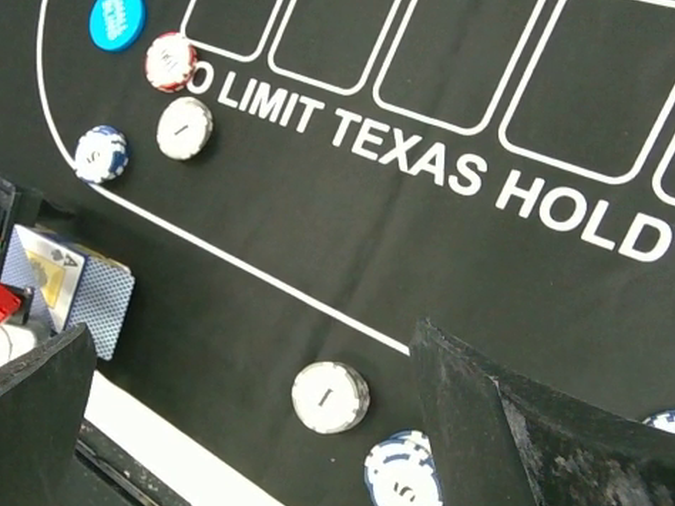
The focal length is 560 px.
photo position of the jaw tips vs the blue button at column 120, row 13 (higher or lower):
lower
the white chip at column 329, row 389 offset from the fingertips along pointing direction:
3 inches
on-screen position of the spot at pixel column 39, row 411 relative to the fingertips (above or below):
below
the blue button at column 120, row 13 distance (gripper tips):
14 inches
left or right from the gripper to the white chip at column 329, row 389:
right
